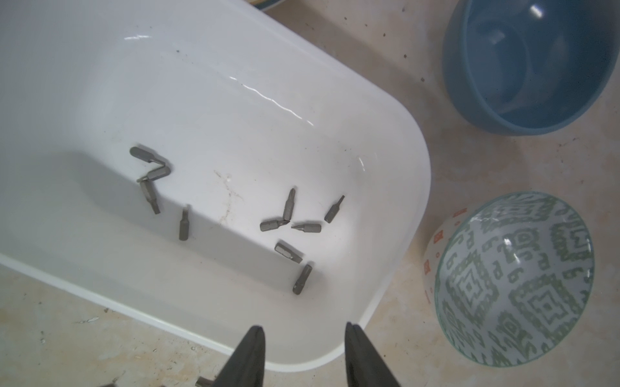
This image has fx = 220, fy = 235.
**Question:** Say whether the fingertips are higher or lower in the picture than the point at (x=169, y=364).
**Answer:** The fingertips are higher in the picture.

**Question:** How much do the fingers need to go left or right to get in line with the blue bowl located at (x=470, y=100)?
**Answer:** The arm's lateral step to align the jaws with the blue bowl located at (x=470, y=100) is 10.5 cm right.

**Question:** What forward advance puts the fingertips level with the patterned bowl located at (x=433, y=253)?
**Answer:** For the fingertips to be even with the patterned bowl located at (x=433, y=253), the arm must advance 6.2 cm.

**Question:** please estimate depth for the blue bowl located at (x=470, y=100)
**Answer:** In camera coordinates, the blue bowl located at (x=470, y=100) has a depth of 14.7 cm.

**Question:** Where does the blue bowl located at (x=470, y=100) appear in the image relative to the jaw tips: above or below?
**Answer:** The blue bowl located at (x=470, y=100) appears above the jaw tips in the image.

